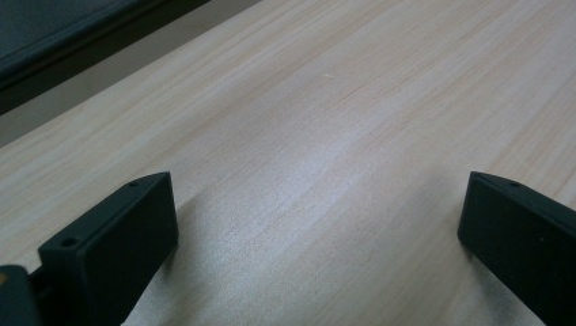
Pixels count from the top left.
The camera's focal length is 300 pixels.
Q: Estimate how far from the lens the point at (75, 41) is. [cm] Round it. Just the number.
A: 11
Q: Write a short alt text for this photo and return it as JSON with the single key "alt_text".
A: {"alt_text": "Two dark gripper fingers held apart over a bare, pale wood-grain surface"}
Q: Tell me the distance from the viewpoint to the surface at (553, 68). [cm] Round it. Just the number.
A: 14
Q: The surface at (510, 219) vs the surface at (529, 124): is the first one farther from the camera? Answer yes or no.
A: no
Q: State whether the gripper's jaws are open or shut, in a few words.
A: Open, with nothing between them
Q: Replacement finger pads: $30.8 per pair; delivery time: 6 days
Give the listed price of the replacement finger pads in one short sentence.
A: The replacement finger pads cost $30.8 per pair.
Q: What's the distance from my viewpoint to the surface at (465, 304) (cm)? Round it. Just the number.
A: 9
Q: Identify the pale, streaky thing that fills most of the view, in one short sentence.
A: It is a flat surface with a light wood-grain finish.
